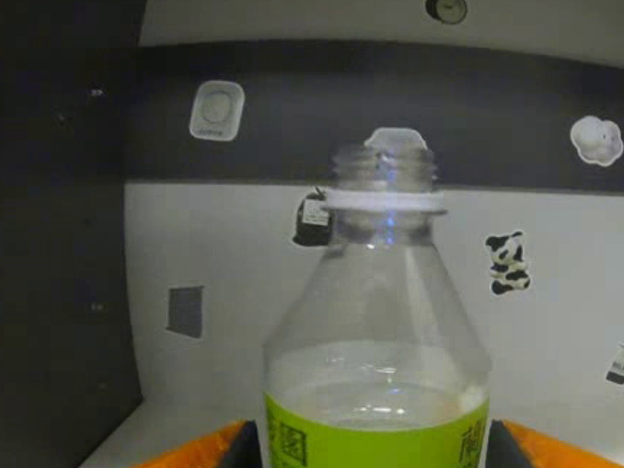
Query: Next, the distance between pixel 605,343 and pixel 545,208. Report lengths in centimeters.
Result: 14.2
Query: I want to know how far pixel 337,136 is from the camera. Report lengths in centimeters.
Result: 31.0
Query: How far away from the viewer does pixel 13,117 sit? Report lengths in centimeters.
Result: 19.2
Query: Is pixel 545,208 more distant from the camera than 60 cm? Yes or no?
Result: no
